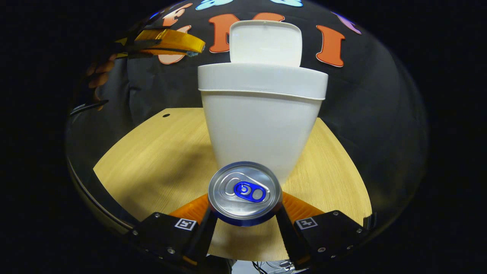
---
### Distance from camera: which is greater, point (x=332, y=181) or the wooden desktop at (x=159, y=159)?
The wooden desktop at (x=159, y=159)

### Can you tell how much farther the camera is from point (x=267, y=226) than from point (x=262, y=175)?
About 9.7 cm

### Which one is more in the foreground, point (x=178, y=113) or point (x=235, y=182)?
Point (x=235, y=182)

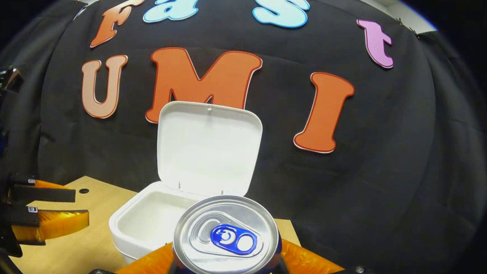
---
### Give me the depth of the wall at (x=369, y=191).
About 53.1 cm

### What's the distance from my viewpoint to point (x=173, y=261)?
About 8.3 cm

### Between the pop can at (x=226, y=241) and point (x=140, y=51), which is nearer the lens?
The pop can at (x=226, y=241)

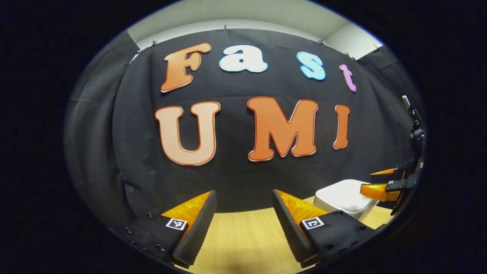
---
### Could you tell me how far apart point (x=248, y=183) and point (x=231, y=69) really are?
About 64.7 cm

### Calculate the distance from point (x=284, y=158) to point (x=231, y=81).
About 50.2 cm

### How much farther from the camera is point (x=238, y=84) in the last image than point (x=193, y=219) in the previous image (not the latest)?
43.1 cm

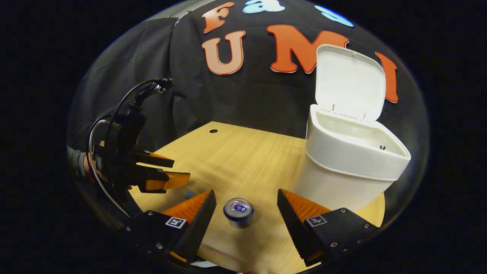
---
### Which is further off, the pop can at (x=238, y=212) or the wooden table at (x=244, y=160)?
The wooden table

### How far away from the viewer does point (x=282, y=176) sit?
About 37.3 cm

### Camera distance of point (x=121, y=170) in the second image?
About 58.4 cm

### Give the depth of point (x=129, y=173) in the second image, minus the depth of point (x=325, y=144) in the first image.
16.2 cm

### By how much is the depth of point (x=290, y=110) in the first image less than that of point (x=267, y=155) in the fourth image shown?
32.1 cm

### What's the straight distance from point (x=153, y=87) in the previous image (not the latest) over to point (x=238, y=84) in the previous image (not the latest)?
About 45.4 cm

